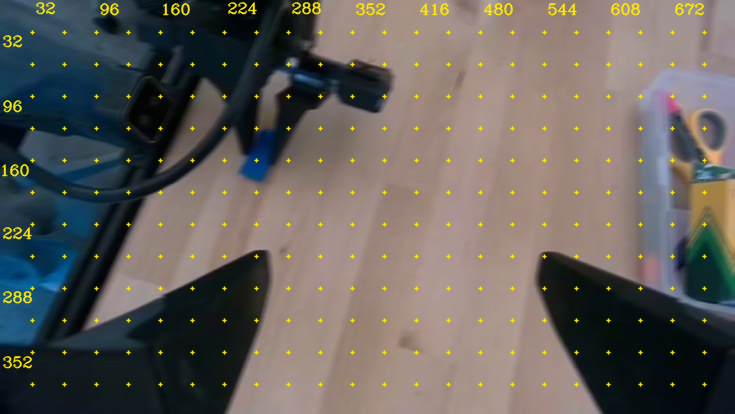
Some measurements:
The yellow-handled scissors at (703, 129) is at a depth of 36.2 cm.
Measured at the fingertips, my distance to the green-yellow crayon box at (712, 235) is 32.1 cm.
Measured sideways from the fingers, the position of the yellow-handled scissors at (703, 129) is 32.1 cm right.
